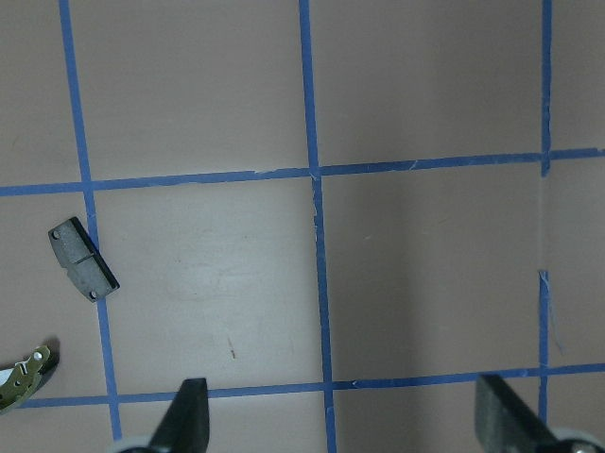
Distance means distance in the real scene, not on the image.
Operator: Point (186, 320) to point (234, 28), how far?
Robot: 31.2cm
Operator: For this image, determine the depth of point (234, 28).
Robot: 44.3cm
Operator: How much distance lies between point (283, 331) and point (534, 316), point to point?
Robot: 27.8cm
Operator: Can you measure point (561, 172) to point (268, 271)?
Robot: 32.8cm
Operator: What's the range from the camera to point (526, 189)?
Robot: 46.4cm
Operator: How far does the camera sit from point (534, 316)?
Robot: 48.3cm
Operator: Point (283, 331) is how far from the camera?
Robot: 48.4cm
